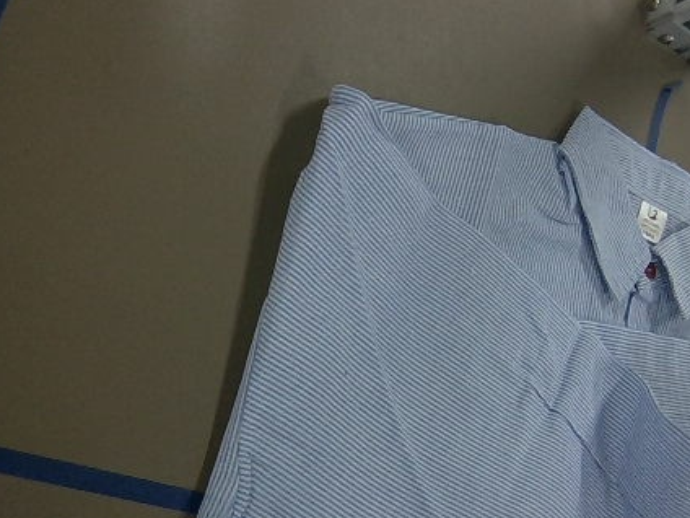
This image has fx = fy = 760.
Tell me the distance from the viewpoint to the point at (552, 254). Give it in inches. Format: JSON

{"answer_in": 18.4}

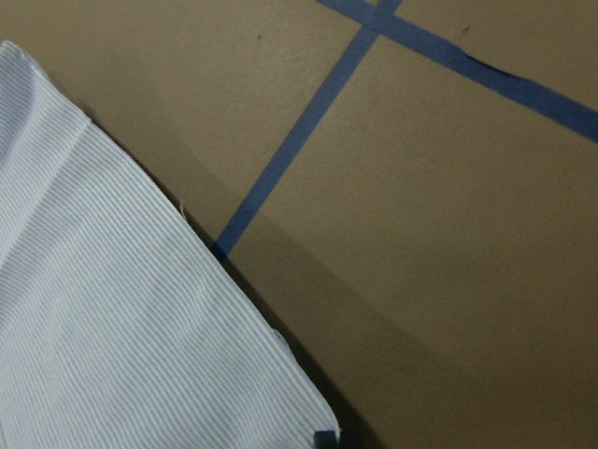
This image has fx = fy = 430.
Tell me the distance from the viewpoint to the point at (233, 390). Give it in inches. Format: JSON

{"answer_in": 7.5}

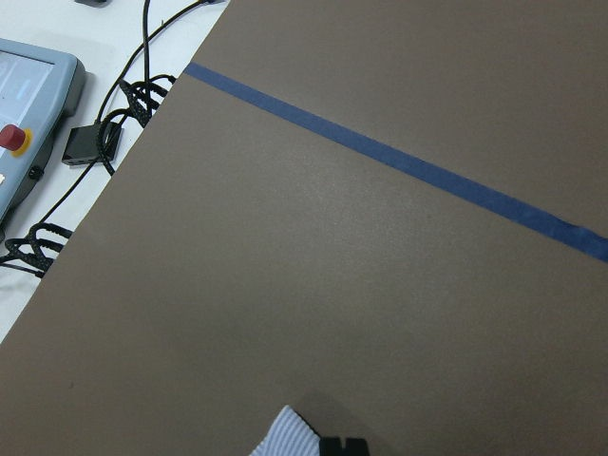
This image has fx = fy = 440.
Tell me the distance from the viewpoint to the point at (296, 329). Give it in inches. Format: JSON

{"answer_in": 8.8}

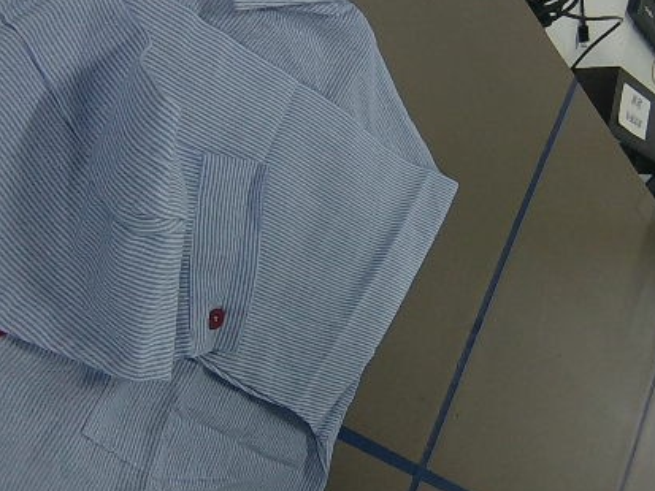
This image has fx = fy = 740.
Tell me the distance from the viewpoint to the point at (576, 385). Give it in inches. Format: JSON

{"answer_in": 31.5}

